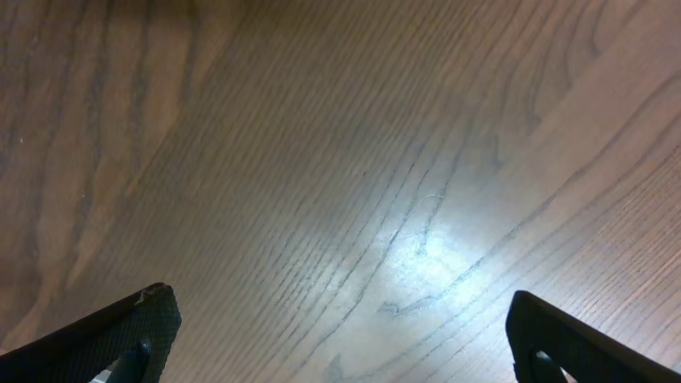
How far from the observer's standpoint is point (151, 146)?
196mm

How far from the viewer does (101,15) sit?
0.174 metres

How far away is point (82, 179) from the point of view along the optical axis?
0.198 metres

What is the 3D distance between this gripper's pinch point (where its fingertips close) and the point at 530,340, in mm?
49

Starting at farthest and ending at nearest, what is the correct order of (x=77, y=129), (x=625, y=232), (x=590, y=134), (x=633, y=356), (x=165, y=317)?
(x=625, y=232) → (x=590, y=134) → (x=77, y=129) → (x=165, y=317) → (x=633, y=356)

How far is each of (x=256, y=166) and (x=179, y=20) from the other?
0.086 meters

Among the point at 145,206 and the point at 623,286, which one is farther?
the point at 623,286

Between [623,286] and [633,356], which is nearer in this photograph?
[633,356]

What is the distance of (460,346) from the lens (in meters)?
0.264

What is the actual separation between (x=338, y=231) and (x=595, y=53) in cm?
18.8

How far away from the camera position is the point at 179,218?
0.211 metres

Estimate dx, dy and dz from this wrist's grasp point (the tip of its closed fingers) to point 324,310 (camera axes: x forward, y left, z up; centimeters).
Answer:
(14.7, 0.9, -4.9)

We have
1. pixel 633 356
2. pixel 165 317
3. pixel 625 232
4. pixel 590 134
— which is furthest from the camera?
pixel 625 232

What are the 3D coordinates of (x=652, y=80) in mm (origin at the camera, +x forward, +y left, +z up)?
(212, -195, 68)

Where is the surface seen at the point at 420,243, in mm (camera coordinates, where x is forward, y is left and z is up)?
(232, -56, -36)

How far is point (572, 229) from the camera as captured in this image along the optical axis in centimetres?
24.0

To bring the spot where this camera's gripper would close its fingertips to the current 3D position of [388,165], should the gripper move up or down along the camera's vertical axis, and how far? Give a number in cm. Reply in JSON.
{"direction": "up", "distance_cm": 5.0}

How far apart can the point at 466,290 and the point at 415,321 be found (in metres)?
0.043

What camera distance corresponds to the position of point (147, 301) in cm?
8.3

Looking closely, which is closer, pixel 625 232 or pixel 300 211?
pixel 300 211

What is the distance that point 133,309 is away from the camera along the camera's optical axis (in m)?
0.077

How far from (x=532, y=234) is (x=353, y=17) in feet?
0.607

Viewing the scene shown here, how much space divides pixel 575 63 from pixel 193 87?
223 mm

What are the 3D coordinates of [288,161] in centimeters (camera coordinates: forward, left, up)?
(20.6, 2.9, 1.7)

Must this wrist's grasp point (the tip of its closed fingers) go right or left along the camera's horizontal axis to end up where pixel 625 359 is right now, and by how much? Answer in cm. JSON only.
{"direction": "right", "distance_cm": 5.0}

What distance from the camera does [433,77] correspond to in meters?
0.199

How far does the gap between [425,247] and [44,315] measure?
254 millimetres
